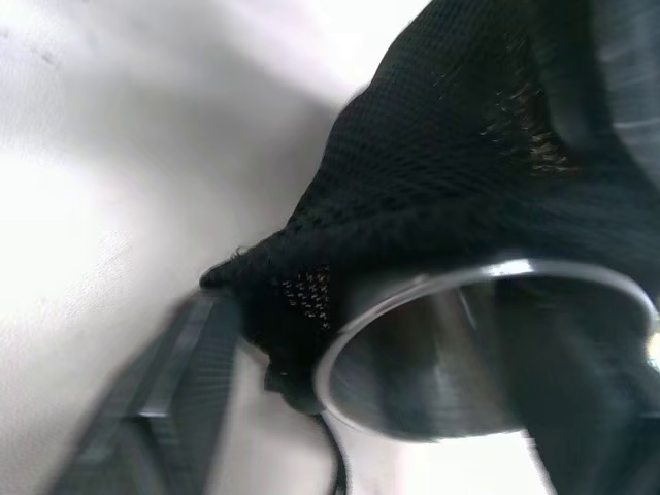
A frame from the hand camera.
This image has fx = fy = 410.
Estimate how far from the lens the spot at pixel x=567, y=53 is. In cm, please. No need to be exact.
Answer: Close to 6 centimetres.
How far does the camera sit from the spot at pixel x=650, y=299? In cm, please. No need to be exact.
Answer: 7 centimetres from the camera.
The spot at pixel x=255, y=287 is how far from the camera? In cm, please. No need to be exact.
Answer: Somewhere near 8 centimetres.
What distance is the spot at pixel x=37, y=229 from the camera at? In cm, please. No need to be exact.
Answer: Roughly 9 centimetres.
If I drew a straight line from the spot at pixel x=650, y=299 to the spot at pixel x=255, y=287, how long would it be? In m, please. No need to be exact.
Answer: Roughly 0.07 metres in a straight line.
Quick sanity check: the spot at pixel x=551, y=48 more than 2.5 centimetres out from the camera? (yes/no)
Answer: yes
